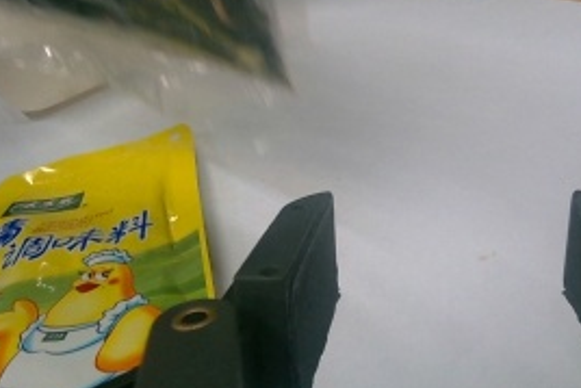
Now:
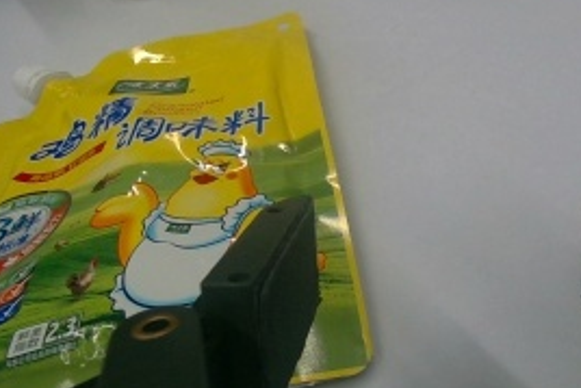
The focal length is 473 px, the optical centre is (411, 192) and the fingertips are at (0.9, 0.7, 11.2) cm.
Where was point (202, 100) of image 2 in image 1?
[92, 214]
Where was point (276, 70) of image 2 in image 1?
[163, 179]
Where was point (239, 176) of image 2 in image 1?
[120, 280]
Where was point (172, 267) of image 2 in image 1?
[45, 374]
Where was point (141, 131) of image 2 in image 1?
[28, 250]
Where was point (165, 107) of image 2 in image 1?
[55, 224]
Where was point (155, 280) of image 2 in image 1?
out of view
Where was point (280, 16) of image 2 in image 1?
[171, 128]
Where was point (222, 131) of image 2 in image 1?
[106, 241]
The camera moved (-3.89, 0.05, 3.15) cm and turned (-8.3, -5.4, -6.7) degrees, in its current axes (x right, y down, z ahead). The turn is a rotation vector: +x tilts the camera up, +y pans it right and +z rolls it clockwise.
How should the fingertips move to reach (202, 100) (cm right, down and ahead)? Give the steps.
Match in image 1: (92, 214)
Lens distortion: small
Without the rotation = (92, 214) rotated by (8.3, 5.4, 6.7) degrees = (154, 113)
Shift in x = 154 - 202 = -48 px
Pixels from centre = 154 - 411 = -257 px
Depth = (focal length · move right - pixels from centre · move ahead) / shift = (473 · (-3.89) - (-257) · 3.15) / (-48) = (-1839.97 - (-809.55)) / (-48) = -1030.42 / (-48) = 21.5 cm
Right of the camera = (x - centre x) · depth / focal length = (202 - 411) · 21.5 / 473 = -9.5 cm
Down from the camera = (y - centre y) · depth / focal length = (100 - 192) · 21.5 / 473 = -4.2 cm
Offset = (right, down, depth) - fingertips = (-9.5, -4.2, 21.5) - (0.9, 0.7, 11.2) = (-10.4, -4.9, 10.3) cm
Between the fingers? no
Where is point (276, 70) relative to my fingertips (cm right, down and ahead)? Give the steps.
Match in image 1: (163, 179)
Lens distortion: small
Without the rotation = (163, 179) rotated by (8.3, 5.4, 6.7) degrees = (220, 86)
Shift in x = 220 - 276 = -56 px
Pixels from centre = 220 - 411 = -191 px
Depth = (focal length · move right - pixels from centre · move ahead) / shift = (473 · (-3.89) - (-191) · 3.15) / (-56) = (-1839.97 - (-601.65)) / (-56) = -1238.32 / (-56) = 22.1 cm
Right of the camera = (x - centre x) · depth / focal length = (276 - 411) · 22.1 / 473 = -6.3 cm
Down from the camera = (y - centre y) · depth / focal length = (70 - 192) · 22.1 / 473 = -5.7 cm
Offset = (right, down, depth) - fingertips = (-6.3, -5.7, 22.1) - (0.9, 0.7, 11.2) = (-7.2, -6.4, 10.9) cm
Between the fingers? no
